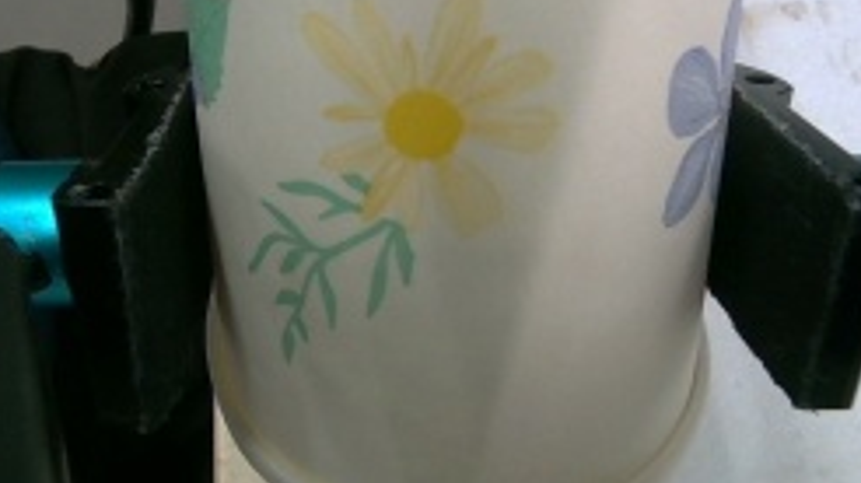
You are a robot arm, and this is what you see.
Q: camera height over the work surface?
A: The lens's height over the work surface is 6.9 inches.
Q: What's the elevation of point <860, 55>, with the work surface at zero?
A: Relative to the work surface, the height of point <860, 55> is 0.0 inches.
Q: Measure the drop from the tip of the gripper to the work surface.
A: To bring its tips level with the work surface, the hand must descend 3.0 inches.
